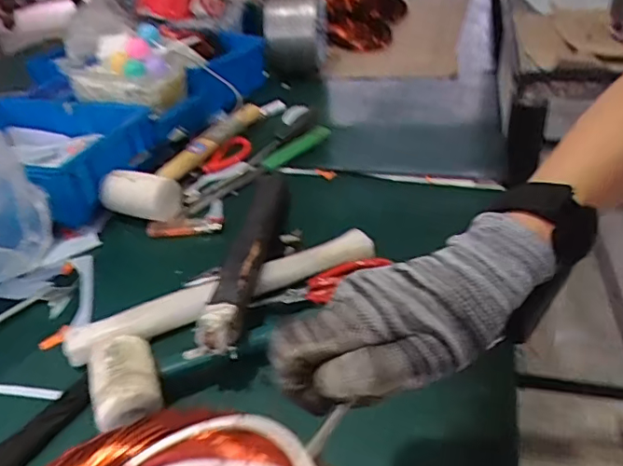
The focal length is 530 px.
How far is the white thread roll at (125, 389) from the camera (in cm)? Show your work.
Edges: (113, 337), (133, 422)
True span ≈ 6.8 cm
Span in the image = sqrt((133 - 113)^2 + (422 - 337)^2) = 87 px
Distance from the camera = focal length * true span / span in the image = 530 * 6.8 / 87 = 41.4 cm
